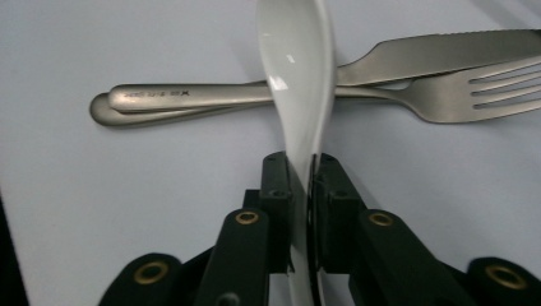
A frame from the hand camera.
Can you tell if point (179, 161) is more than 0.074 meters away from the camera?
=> yes
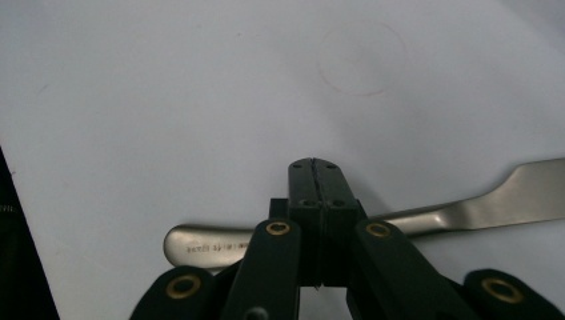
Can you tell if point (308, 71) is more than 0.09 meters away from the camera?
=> yes
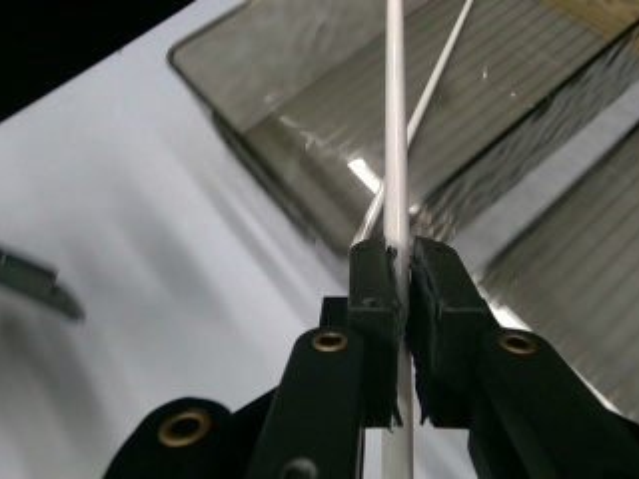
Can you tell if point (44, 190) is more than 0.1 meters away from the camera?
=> yes
